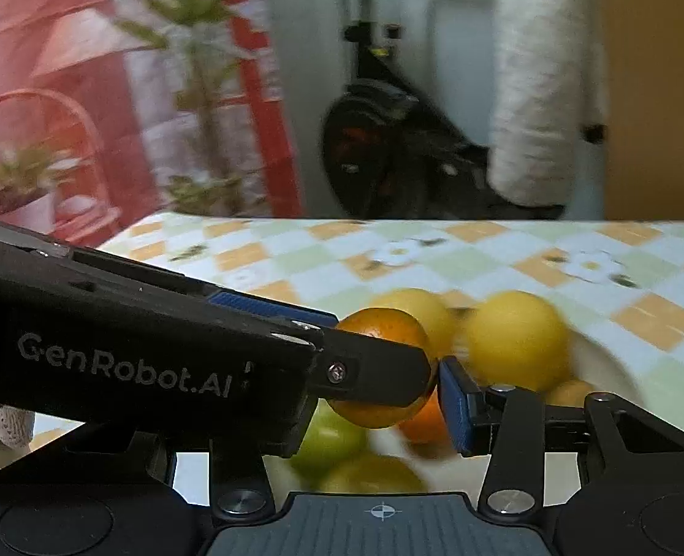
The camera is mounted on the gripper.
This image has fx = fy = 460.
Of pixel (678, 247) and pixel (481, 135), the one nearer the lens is pixel (678, 247).
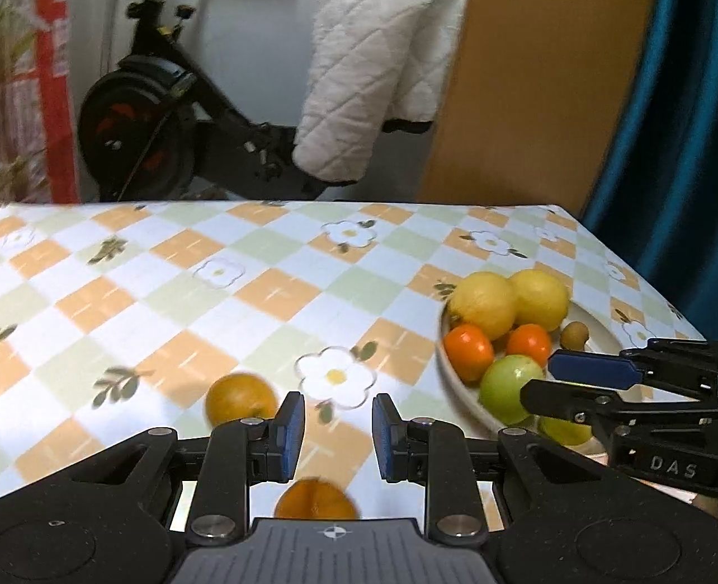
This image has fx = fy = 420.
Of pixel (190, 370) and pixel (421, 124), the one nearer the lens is pixel (190, 370).
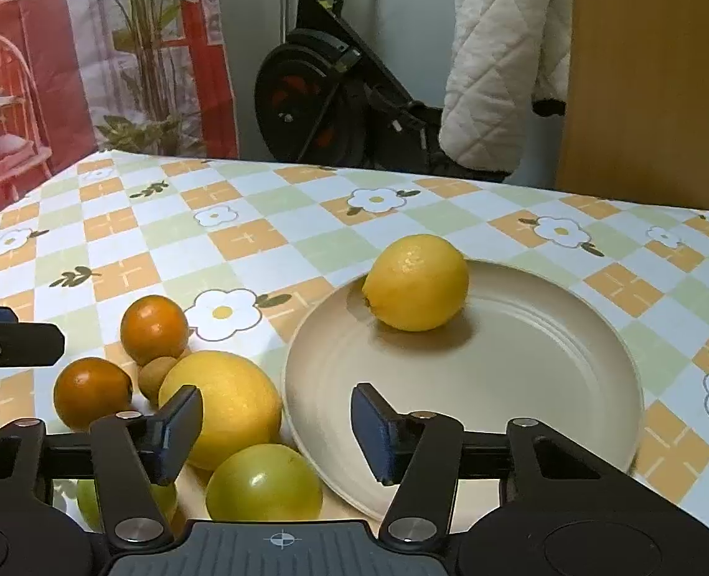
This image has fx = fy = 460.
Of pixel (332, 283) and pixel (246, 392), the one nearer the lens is pixel (246, 392).
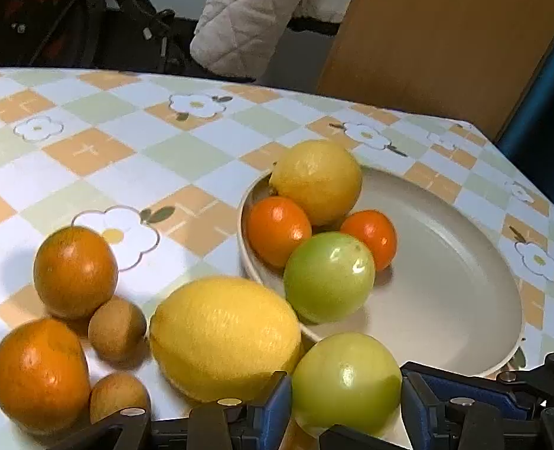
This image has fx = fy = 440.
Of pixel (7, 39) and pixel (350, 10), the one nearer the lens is pixel (350, 10).
